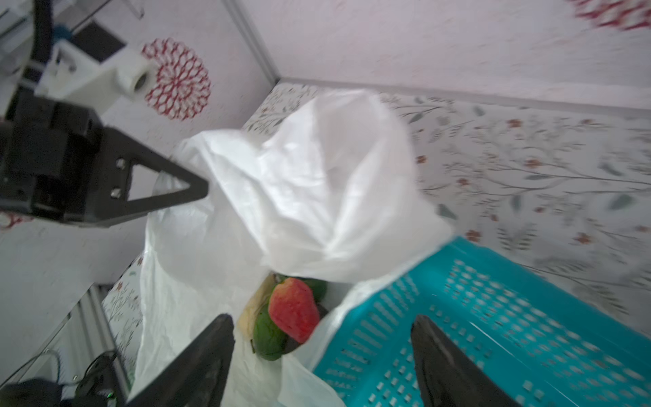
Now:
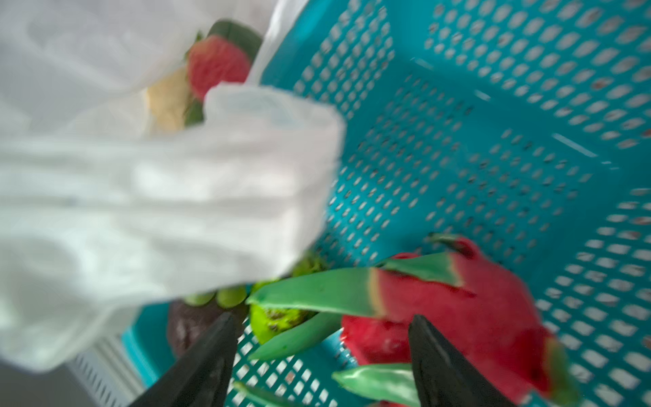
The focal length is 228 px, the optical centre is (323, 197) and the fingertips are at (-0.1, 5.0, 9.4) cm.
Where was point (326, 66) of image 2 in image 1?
[370, 321]
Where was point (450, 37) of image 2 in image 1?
[453, 285]
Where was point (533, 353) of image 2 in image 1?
out of view
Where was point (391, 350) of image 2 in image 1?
out of view
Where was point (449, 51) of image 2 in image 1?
[453, 293]
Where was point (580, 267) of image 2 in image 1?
out of view
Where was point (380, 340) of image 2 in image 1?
out of view
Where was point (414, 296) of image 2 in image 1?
out of view
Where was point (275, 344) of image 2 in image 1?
out of view
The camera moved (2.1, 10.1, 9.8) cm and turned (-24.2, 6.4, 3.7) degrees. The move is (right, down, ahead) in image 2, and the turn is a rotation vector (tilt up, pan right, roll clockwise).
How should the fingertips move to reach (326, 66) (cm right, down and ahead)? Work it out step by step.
Match in image 1: (370, 321)
Lens distortion: small, but non-square pixels can throw off triangulation
Depth: about 17.0 cm
Right of the camera: about 0.3 cm
Down from the camera: about -9.1 cm
Offset = (right, down, depth) - fingertips = (0.3, -9.1, 17.0) - (-0.1, 5.0, 9.4) = (0.4, -14.1, 7.6) cm
Is that point where the fingertips would close? no
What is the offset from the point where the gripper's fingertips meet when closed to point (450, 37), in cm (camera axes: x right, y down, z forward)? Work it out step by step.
Match in image 1: (453, 285)
Lens distortion: small, but non-square pixels can throw off triangulation
Depth: about 18.6 cm
Right of the camera: about 10.4 cm
Down from the camera: about -12.2 cm
Offset = (right, down, depth) - fingertips = (10.4, -12.2, 18.6) - (-0.1, 5.0, 9.4) = (10.5, -17.2, 9.2) cm
Is that point where the fingertips would close? no
